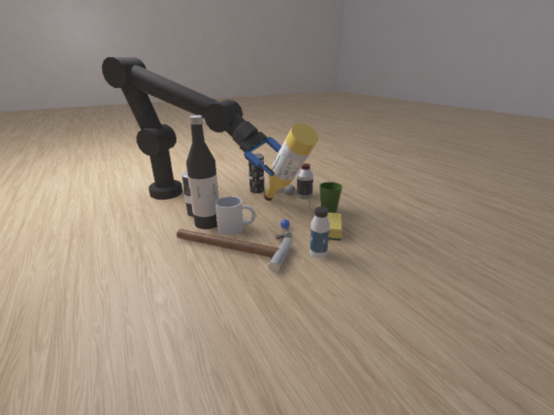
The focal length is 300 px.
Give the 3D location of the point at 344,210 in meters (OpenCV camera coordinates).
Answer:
(0.214, 0.010, 0.947)

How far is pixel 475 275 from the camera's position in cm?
66.3

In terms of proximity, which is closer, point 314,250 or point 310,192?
point 314,250

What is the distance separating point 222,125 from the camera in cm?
88.4

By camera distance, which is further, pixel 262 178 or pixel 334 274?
pixel 262 178

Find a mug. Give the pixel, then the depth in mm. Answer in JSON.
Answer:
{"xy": [231, 215], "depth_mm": 791}

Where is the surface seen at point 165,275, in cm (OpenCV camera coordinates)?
(-24.5, 15.0, 66.4)

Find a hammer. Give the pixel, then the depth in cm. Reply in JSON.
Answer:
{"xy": [242, 246], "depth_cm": 73.0}

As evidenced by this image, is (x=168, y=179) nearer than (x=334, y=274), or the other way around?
(x=334, y=274)

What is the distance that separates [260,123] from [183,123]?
1.854 ft

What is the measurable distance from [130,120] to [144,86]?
1649 mm

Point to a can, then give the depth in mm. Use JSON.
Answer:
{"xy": [256, 176], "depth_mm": 1032}

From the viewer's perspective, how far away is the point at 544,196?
3.411 feet

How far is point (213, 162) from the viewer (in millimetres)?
782

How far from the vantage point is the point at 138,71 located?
882mm

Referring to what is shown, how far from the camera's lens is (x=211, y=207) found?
32.28 inches

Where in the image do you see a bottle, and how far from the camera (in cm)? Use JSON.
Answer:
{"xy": [202, 178], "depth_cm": 77.6}

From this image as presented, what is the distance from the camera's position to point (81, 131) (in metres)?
1.971

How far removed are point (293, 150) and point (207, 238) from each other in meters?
0.313

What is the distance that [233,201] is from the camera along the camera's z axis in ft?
2.772

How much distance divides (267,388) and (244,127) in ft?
2.179
